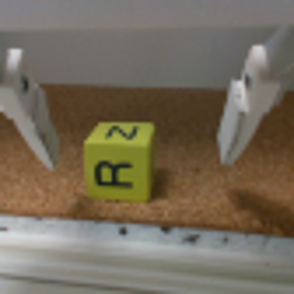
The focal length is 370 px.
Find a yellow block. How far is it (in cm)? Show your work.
Position in the image: (117, 162)
Opposite edges: (85, 162), (148, 162)
Apparent size = 148 − 85 = 63 px
Physical size ≈ 3.4 cm
Depth = focal length × physical size ÷ apparent size = 370 × 3.4 ÷ 63 = 20.0 cm
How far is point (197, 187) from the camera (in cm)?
21.9
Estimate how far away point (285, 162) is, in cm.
25.2
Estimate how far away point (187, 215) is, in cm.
19.1
